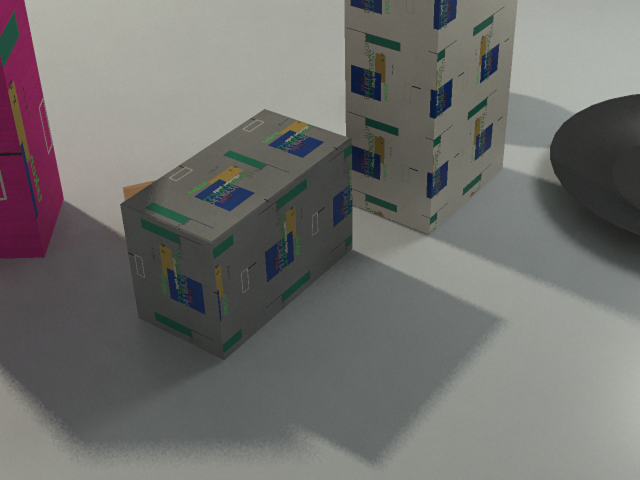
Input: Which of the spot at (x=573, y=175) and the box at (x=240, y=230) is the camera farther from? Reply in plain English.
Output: The farther one is the spot at (x=573, y=175).
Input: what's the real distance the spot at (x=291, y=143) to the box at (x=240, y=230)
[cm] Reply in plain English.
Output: It's about 7.9 cm.
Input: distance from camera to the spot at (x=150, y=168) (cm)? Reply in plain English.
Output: It's 71.9 cm away.
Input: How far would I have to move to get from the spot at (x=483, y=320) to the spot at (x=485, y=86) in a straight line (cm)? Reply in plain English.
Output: Straight line: 14.9 cm.
